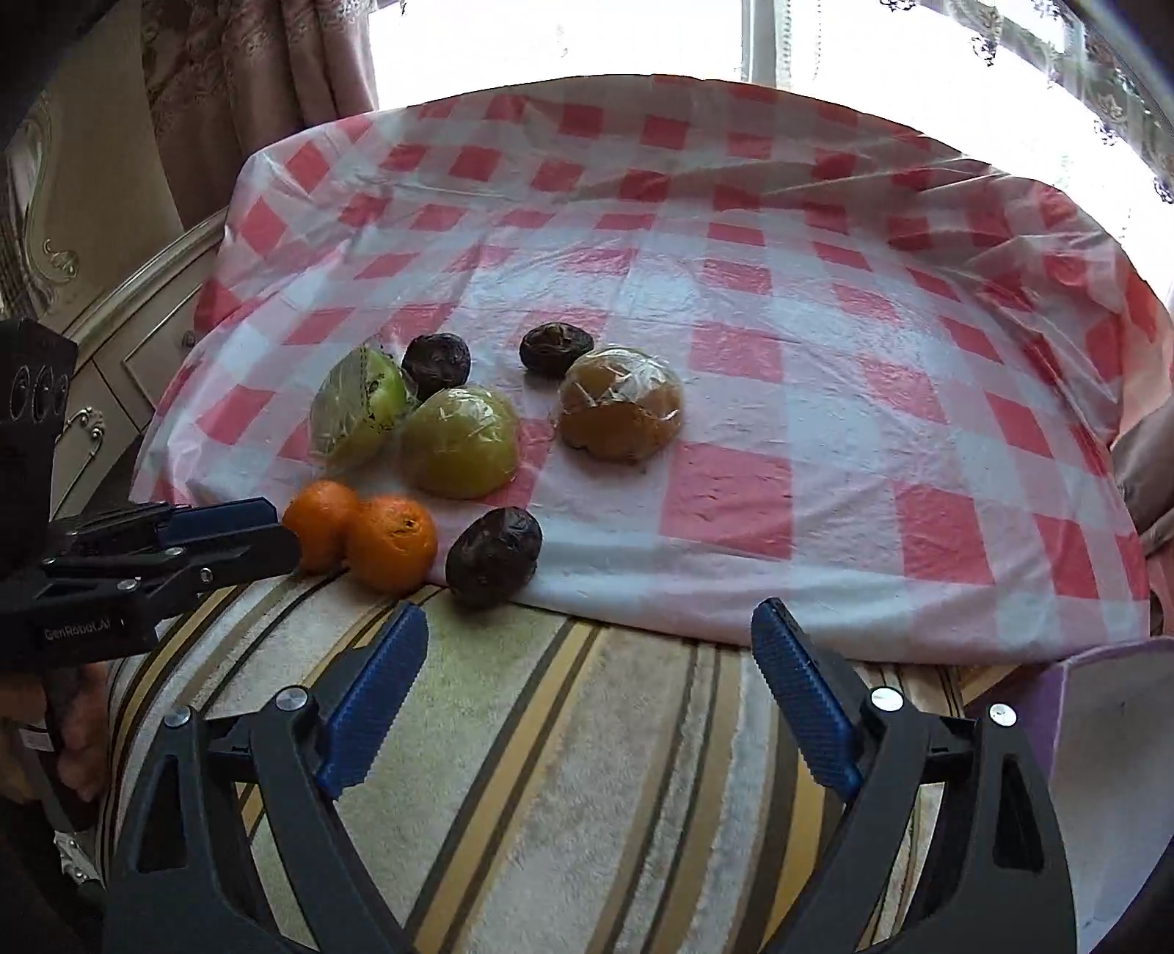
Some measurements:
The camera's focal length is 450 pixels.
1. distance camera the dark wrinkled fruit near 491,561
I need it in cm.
14.7
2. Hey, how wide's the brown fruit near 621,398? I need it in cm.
5.6
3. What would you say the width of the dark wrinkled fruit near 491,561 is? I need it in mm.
40
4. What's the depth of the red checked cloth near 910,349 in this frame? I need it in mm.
260
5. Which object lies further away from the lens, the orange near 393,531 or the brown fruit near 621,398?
brown fruit
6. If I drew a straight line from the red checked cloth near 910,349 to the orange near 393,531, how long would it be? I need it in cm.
34.6
